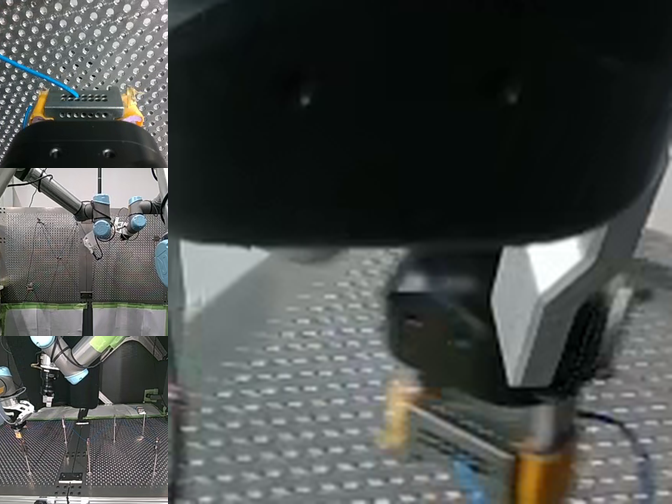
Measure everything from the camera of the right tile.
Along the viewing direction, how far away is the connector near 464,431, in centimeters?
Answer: I'd estimate 33.5 centimeters.
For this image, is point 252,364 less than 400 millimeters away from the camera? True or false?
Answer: False
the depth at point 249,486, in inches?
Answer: It's roughly 20.3 inches from the lens.
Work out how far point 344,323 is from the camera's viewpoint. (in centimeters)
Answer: About 66.5 centimeters.
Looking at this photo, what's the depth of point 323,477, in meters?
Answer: Estimated at 0.534 meters.
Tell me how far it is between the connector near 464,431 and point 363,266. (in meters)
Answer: My estimate is 0.407 meters.
